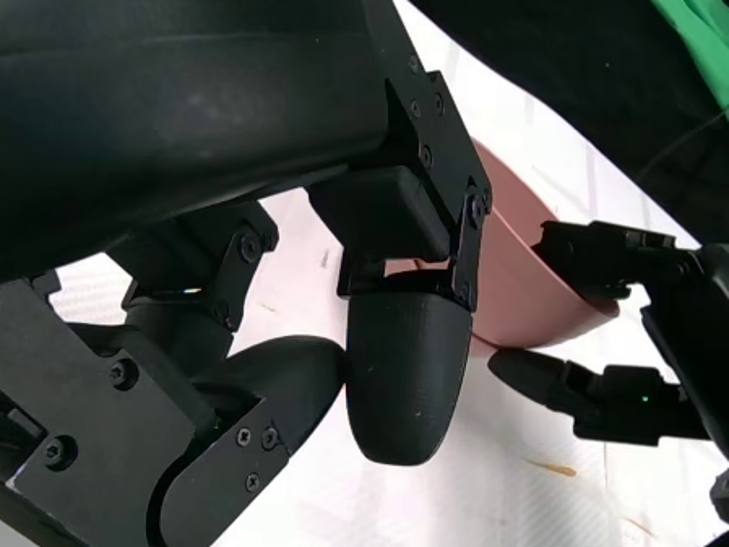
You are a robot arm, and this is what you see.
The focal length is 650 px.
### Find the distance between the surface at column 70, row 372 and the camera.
8.0 centimetres

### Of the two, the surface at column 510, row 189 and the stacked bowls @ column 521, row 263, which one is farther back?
The surface at column 510, row 189

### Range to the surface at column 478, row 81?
56.8 centimetres

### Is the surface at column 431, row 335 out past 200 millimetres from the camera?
No

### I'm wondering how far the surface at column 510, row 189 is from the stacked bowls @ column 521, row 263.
10.6 centimetres

